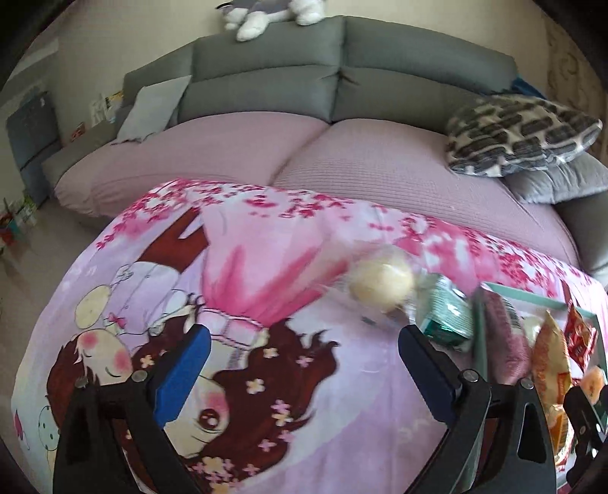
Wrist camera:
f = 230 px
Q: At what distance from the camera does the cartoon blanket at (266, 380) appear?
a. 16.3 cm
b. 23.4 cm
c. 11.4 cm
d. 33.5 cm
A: a. 16.3 cm
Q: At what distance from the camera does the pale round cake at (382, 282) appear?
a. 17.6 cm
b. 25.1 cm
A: a. 17.6 cm
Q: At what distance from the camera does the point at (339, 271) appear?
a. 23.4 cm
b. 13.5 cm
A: a. 23.4 cm
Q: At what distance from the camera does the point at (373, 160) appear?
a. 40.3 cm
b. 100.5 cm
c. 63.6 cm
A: a. 40.3 cm
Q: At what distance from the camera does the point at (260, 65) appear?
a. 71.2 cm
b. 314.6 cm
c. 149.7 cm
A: a. 71.2 cm
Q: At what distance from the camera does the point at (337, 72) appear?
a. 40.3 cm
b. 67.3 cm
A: b. 67.3 cm
